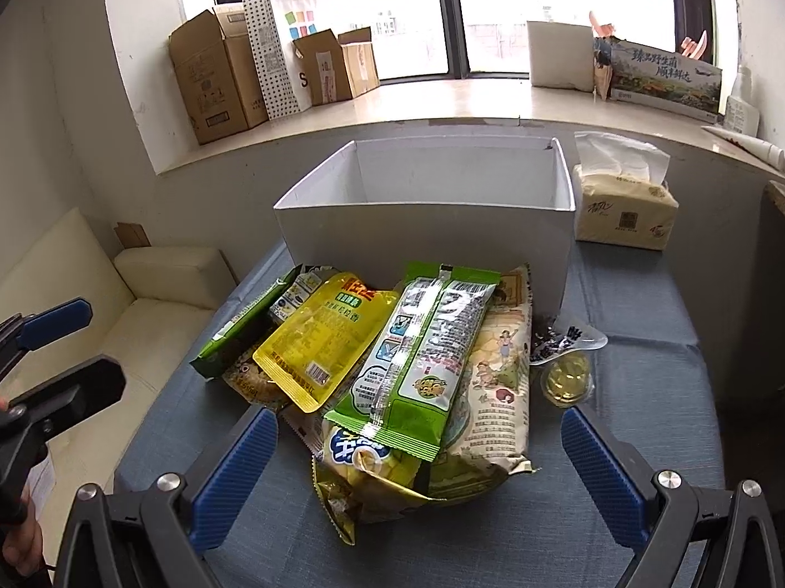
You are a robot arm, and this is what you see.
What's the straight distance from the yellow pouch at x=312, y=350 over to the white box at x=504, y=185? Around 33.1 cm, point to point.
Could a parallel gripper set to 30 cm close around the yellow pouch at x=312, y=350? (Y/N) Y
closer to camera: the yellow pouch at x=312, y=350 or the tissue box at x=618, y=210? The yellow pouch is in front.
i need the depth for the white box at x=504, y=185 The white box at x=504, y=185 sits about 43.1 cm away.
